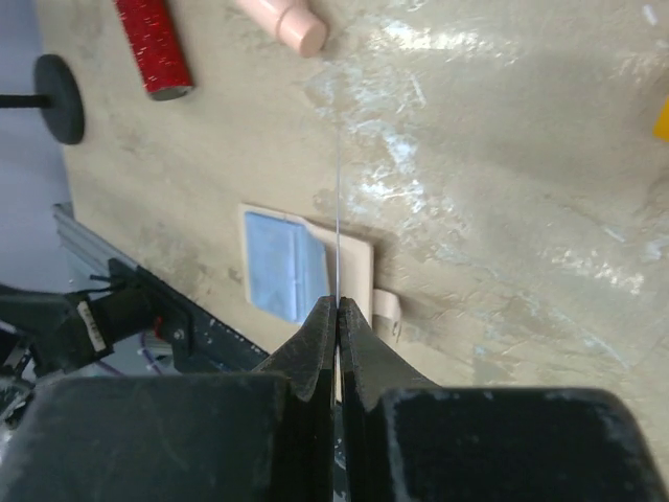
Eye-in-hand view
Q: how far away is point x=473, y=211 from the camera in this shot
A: 25.0 cm
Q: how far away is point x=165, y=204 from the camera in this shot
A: 47.0 cm
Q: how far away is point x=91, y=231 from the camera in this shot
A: 63.4 cm
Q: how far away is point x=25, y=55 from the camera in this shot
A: 57.6 cm
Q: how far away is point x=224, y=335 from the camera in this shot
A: 47.0 cm
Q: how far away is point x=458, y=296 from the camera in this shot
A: 27.3 cm
